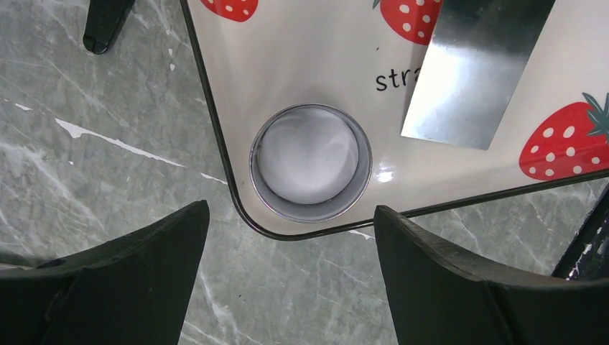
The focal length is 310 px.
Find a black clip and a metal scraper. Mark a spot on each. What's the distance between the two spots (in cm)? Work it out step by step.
Black clip: pixel (106, 31), depth ≈ 21.5 cm
Metal scraper: pixel (487, 30), depth ≈ 21.0 cm
Difference across the image ≈ 26.4 cm
Depth difference = 21.5 - 21.0 = 0.5 cm
Straight-line distance = √(difference across the image² + depth difference²) = √(26.4² + 0.5²) = 26.4 cm
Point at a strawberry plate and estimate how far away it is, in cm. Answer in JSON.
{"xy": [330, 54], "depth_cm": 22.6}
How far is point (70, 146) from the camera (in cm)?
23.8
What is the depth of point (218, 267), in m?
0.26
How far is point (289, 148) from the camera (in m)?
0.24
